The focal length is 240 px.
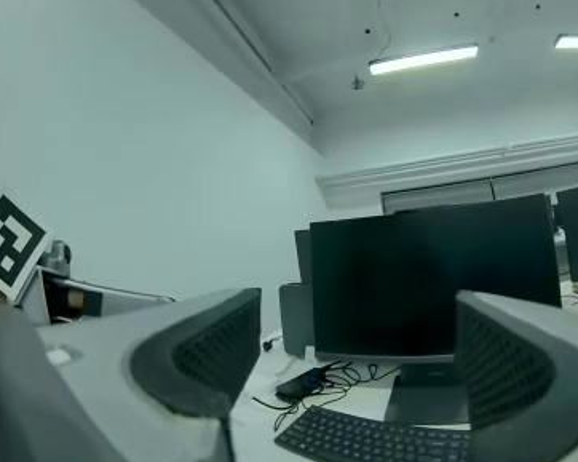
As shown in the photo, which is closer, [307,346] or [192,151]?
[307,346]

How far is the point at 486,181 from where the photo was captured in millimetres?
2771

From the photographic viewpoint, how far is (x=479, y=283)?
386 millimetres

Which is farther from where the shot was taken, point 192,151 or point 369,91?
point 369,91

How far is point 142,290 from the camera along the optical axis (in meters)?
1.191

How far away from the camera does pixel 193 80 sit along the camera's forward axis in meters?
1.506

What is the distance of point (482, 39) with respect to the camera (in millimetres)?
1632

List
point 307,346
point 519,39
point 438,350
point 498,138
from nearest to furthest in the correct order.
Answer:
1. point 438,350
2. point 307,346
3. point 519,39
4. point 498,138

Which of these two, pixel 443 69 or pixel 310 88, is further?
pixel 310 88

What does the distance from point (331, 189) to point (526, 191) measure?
10.181ft

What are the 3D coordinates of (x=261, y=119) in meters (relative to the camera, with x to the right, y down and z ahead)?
(-0.314, -1.087, 2.266)

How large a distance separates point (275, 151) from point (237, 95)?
0.724 m

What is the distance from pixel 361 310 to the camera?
0.511 meters

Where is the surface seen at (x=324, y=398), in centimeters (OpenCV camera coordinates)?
(6.7, 41.4, 55.7)

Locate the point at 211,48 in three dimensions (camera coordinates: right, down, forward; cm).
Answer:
(-84.5, -168.1, 194.6)

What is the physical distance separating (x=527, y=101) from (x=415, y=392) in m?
4.065

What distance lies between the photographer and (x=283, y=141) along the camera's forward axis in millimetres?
2661

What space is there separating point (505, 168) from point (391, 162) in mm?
1677

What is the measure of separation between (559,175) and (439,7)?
314.2 centimetres

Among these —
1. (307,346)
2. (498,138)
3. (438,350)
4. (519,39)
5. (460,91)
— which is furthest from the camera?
(460,91)

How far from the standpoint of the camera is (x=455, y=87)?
8.479 feet

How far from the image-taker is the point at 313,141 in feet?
12.546

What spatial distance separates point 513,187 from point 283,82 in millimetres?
3737
